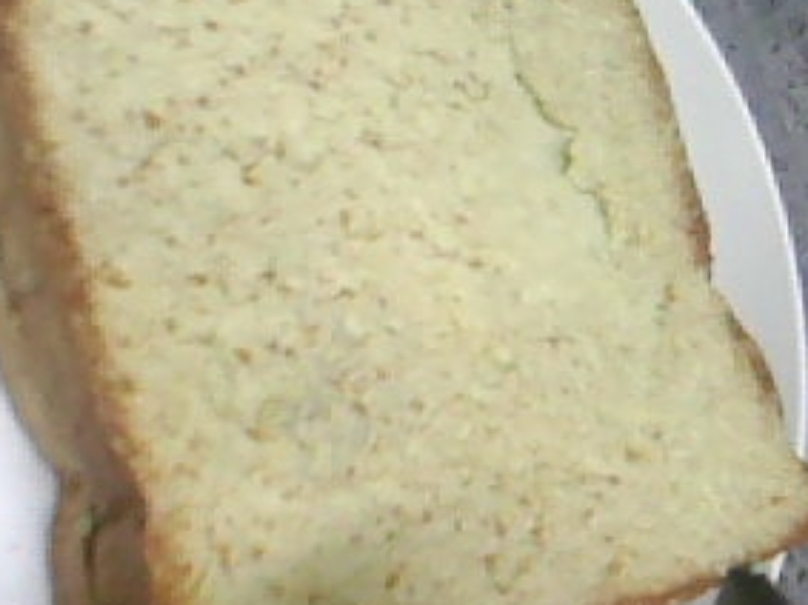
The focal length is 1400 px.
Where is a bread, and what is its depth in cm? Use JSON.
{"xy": [321, 198], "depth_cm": 18.2}
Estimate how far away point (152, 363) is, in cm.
17.0
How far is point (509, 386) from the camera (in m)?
0.19
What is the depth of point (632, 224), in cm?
20.7
